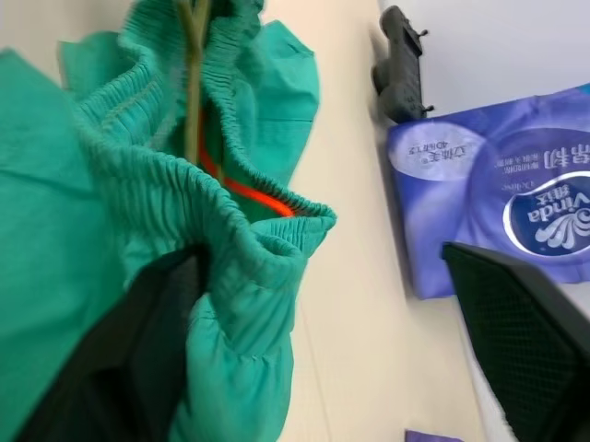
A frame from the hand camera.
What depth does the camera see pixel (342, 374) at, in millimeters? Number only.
355
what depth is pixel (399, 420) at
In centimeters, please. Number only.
41.4
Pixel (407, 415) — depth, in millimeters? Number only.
430
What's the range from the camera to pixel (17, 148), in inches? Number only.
6.6
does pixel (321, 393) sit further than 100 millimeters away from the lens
yes
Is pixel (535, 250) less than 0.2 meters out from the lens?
no
